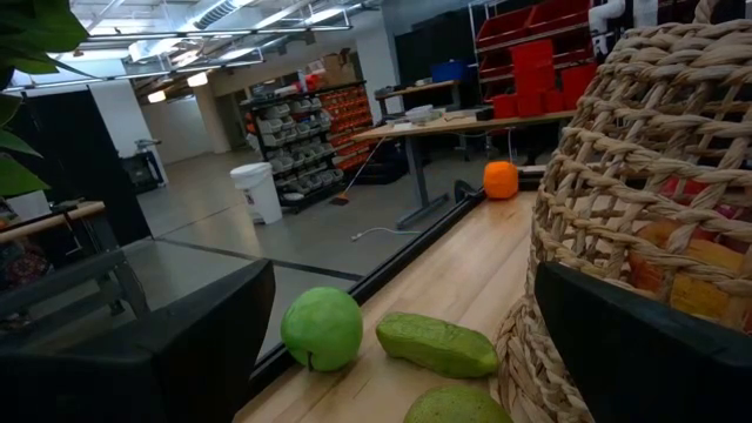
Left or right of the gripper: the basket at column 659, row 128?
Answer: To line up with the basket at column 659, row 128, the gripper must shift right.
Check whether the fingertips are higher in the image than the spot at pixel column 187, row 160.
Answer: No.
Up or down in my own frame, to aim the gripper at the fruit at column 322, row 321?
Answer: To aim directly at the fruit at column 322, row 321, the end effector must shift, in its own frame, down.
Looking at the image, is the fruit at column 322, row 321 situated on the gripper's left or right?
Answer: For alignment with the fruit at column 322, row 321, the direction of travel is left.
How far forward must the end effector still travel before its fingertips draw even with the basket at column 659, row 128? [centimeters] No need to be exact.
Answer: The fingertips would draw even with the basket at column 659, row 128 after a forward move of 9 centimeters.
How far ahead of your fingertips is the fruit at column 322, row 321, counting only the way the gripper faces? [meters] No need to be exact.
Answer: The along-axis distance from the fingertips to the fruit at column 322, row 321 works out to 0.21 meters.
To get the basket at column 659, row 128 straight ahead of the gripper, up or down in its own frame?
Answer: For pointing at the basket at column 659, row 128, the required vertical shift in the gripper's own frame is up.
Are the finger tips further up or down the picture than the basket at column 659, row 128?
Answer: In the picture, the finger tips appear further down.
